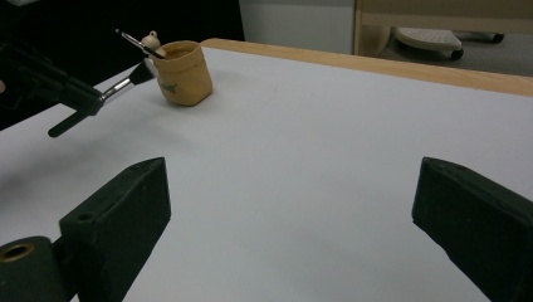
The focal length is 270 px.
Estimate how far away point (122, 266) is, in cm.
6.6
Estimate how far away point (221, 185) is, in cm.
28.7
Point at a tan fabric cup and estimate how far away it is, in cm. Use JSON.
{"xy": [184, 78], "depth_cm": 39.3}
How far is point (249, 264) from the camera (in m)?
0.22
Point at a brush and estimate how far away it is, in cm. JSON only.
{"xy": [143, 73], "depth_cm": 32.6}
